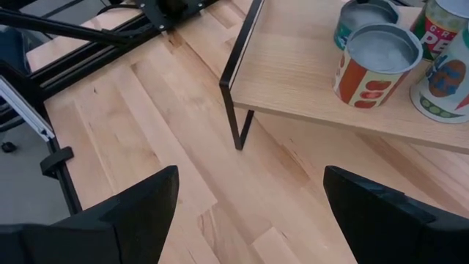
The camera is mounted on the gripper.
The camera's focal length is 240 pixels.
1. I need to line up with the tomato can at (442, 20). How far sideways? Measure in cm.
19.8 to the right
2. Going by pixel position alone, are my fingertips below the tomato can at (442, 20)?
yes
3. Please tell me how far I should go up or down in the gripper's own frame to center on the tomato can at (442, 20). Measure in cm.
7.7 up
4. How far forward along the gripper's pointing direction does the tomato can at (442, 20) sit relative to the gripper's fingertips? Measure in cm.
16.4
